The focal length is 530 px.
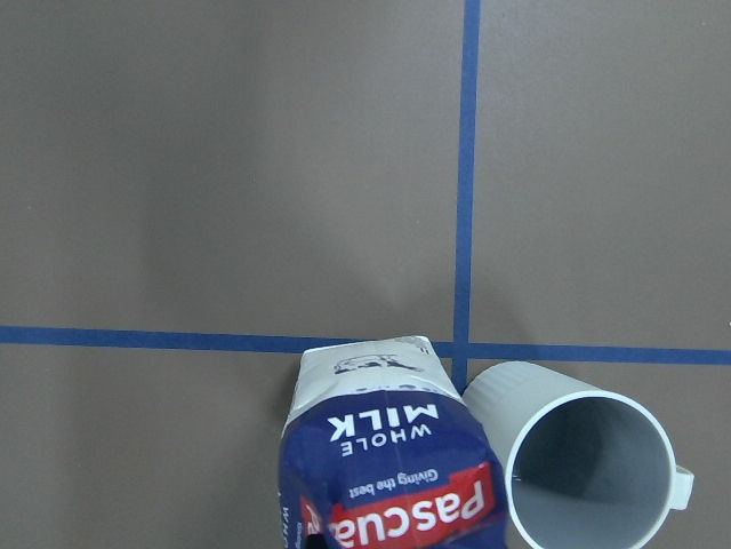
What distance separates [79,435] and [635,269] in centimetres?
36.0

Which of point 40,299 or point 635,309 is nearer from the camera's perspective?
point 40,299

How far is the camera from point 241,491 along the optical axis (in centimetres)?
32.3

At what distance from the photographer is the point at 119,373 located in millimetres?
314

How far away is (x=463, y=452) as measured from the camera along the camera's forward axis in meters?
0.166

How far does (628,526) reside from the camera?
0.257m

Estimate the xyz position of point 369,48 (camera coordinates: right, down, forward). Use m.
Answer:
(0.002, -0.140, 0.325)

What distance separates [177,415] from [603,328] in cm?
27.3

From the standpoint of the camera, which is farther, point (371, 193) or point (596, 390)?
point (371, 193)

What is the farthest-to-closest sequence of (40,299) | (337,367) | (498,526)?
(40,299) → (337,367) → (498,526)

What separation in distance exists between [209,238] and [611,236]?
0.833 feet

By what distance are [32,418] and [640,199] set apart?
0.398 meters

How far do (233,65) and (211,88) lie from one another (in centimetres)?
1.9

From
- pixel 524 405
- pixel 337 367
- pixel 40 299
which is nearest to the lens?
pixel 337 367

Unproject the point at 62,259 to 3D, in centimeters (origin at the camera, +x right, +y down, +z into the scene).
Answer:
(-17.7, -1.1, 30.9)

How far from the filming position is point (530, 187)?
1.107ft

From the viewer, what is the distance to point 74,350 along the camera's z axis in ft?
1.020

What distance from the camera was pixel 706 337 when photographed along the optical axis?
0.353m

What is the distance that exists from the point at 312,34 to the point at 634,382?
0.987 ft

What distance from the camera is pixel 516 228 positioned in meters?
0.337

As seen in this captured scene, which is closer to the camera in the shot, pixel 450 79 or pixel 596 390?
pixel 596 390

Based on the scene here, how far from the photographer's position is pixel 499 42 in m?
0.333

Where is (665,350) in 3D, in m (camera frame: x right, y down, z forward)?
(0.197, 0.048, 0.350)
